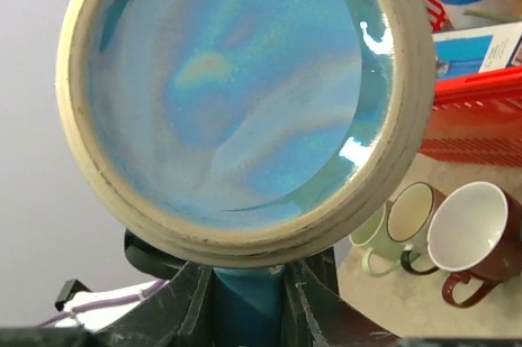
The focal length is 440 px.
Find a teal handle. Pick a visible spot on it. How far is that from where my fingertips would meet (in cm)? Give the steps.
Where the fingertips would meet: pixel (248, 253), depth ≈ 14.9 cm
Teal handle: pixel (245, 317), depth ≈ 10.2 cm
Ahead = object depth - fingertip depth = 10.2 - 14.9 = -4.7 cm
Right of the fingertips ≈ 0.0 cm
Down from the fingertips ≈ 0.9 cm
Total distance = √(ahead² + right² + down²) = √((-4.7)² + 0.0² + 0.9²) = 4.8 cm
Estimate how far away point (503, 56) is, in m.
0.459
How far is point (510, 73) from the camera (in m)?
0.291
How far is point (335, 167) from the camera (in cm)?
8.8
